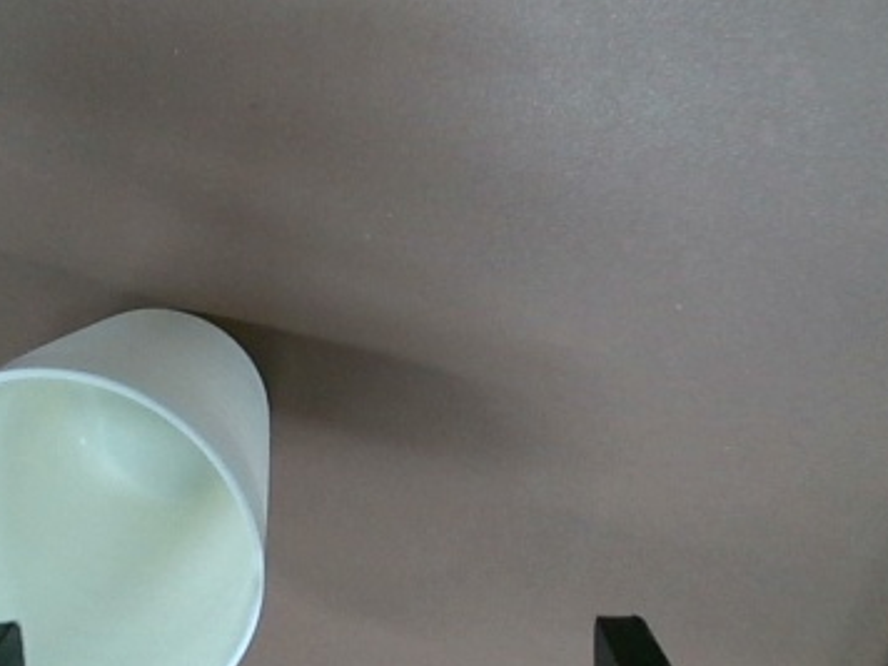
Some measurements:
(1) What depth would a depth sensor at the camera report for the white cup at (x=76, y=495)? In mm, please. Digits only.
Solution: 243
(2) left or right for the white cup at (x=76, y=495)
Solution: left
